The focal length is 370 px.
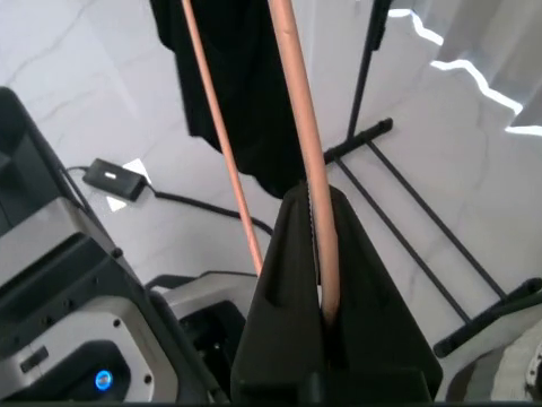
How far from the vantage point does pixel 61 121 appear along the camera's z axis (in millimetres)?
1459

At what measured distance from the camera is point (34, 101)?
1.516 meters

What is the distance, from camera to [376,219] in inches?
47.99

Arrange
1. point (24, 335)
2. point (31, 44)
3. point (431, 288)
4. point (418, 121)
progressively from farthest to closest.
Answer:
1. point (31, 44)
2. point (418, 121)
3. point (431, 288)
4. point (24, 335)

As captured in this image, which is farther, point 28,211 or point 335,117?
point 335,117

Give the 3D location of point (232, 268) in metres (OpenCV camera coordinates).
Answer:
(-0.122, 0.205, 1.162)

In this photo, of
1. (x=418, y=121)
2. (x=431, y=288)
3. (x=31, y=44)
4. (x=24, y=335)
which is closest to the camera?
(x=24, y=335)

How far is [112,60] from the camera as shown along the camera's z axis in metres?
1.565

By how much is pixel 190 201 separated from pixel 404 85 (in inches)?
37.46

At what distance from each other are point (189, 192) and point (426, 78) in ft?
3.386

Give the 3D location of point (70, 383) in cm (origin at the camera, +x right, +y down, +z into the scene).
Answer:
(-18.8, 16.9, 34.4)

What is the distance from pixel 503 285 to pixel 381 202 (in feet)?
1.467

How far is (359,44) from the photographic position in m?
1.549

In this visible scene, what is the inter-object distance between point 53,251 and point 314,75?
1.314 metres

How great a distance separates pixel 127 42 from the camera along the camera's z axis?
5.235ft

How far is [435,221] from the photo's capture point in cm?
119.8

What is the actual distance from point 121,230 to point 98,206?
0.428ft

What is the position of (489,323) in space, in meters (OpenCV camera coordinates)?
(0.633, 0.348, 1.031)

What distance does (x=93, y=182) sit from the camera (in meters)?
1.291

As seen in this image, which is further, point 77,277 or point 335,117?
point 335,117

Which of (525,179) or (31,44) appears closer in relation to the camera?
(525,179)

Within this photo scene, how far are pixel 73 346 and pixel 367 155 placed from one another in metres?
1.159

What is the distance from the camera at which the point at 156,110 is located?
1436 mm
